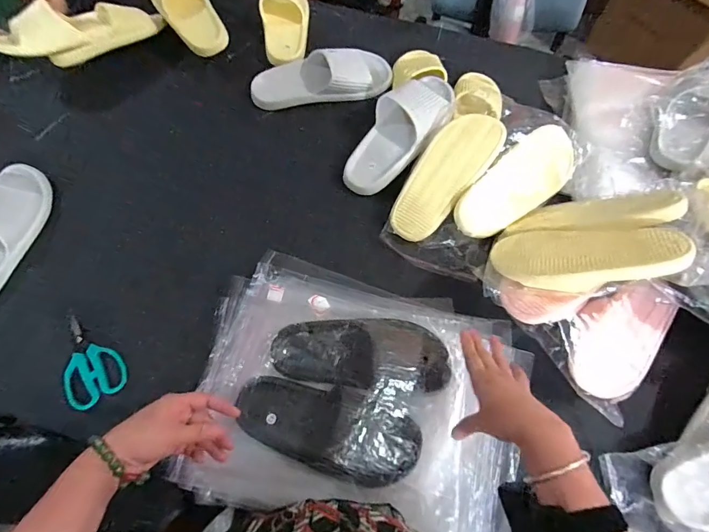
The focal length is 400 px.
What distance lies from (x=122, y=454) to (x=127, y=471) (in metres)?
0.02

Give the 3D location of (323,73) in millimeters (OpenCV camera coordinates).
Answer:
(-59, -370, 763)

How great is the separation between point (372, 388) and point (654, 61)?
194.2cm

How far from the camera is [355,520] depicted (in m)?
0.36

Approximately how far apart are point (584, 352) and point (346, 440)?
0.35 meters

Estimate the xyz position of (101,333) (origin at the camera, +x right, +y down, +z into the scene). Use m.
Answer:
(-0.398, 0.106, 0.642)

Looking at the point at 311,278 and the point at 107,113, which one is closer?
the point at 311,278

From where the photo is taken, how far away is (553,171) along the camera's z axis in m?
0.70

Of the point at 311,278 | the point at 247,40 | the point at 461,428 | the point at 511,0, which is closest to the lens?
the point at 461,428

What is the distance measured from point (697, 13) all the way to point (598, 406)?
5.902 feet

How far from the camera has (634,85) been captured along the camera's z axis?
753 mm

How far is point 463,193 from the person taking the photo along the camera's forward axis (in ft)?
2.21

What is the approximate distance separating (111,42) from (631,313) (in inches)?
42.93

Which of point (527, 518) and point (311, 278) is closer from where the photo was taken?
point (527, 518)

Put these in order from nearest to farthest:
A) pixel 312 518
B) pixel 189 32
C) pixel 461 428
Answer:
1. pixel 312 518
2. pixel 461 428
3. pixel 189 32

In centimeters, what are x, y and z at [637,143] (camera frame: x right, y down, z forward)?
(51.9, -22.6, 72.3)

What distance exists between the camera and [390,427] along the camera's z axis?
1.695ft

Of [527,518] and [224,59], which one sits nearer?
[527,518]

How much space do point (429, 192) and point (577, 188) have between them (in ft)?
0.88

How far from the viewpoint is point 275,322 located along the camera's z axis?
2.091 ft

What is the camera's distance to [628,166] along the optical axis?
716mm

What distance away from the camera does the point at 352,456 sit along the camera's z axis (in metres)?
0.49

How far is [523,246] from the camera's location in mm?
598
